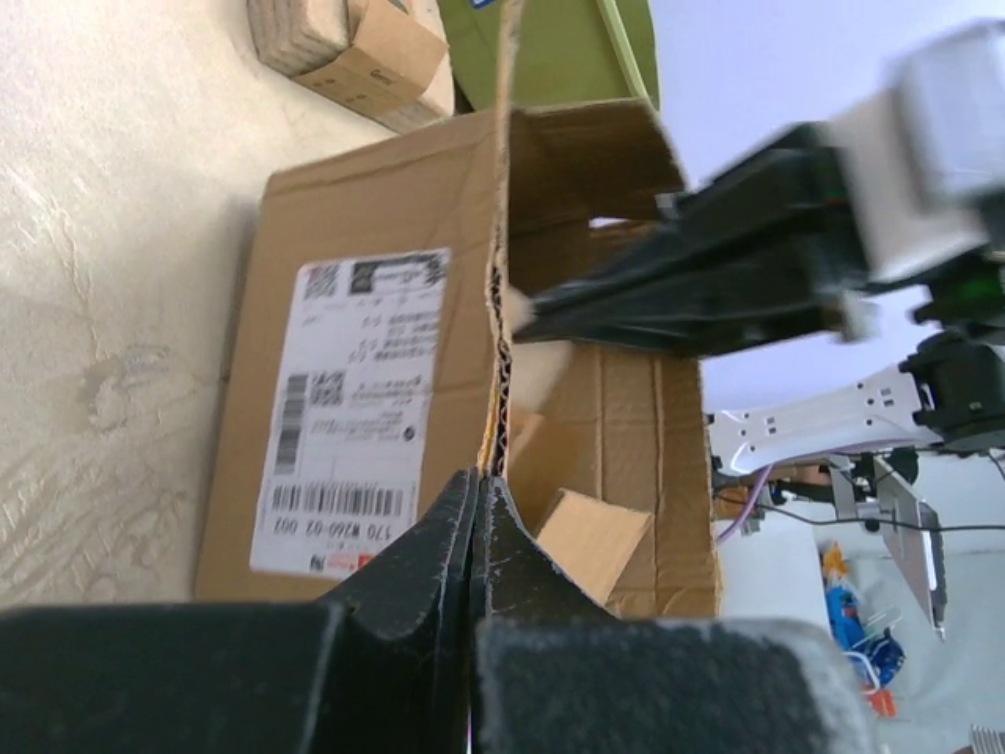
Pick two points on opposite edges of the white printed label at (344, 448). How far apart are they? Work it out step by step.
Real span ≈ 10.9 cm
Opposite edges: (328, 576), (368, 258)
Span in the image = √((368 - 328)² + (576 - 258)²) = 321 px
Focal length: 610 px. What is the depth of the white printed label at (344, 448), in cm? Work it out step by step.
Depth = focal length · real span / span in the image = 610 · 10.9 / 321 = 20.7 cm
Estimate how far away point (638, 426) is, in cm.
27.2
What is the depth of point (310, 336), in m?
0.227
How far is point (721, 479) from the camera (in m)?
0.659
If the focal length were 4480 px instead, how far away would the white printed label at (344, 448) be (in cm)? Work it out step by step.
Depth = focal length · real span / span in the image = 4480 · 10.9 / 321 = 152.1 cm
